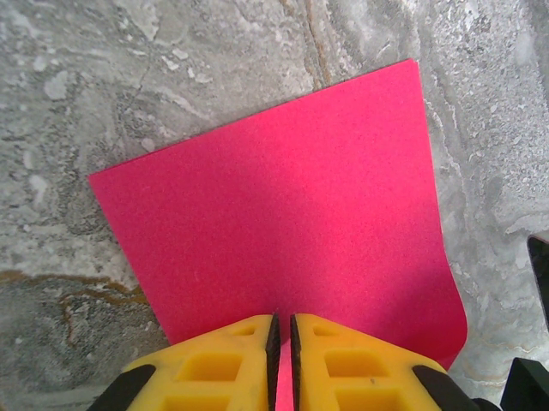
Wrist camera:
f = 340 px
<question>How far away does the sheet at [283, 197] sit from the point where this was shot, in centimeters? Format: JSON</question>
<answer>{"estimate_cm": 8.5}</answer>
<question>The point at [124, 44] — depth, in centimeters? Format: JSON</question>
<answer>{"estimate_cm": 6.4}</answer>
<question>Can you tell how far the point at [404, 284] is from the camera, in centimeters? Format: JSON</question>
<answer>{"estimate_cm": 11.5}</answer>
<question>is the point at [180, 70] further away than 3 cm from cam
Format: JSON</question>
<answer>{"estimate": true}</answer>
